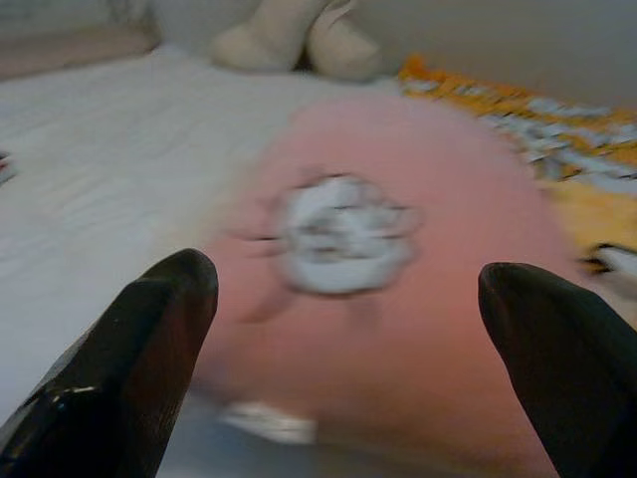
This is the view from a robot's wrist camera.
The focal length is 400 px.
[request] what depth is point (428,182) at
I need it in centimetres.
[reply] 25.6 cm.
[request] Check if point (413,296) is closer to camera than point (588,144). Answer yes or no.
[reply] Yes
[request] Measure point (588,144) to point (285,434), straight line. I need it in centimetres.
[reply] That's roughly 84.0 cm.
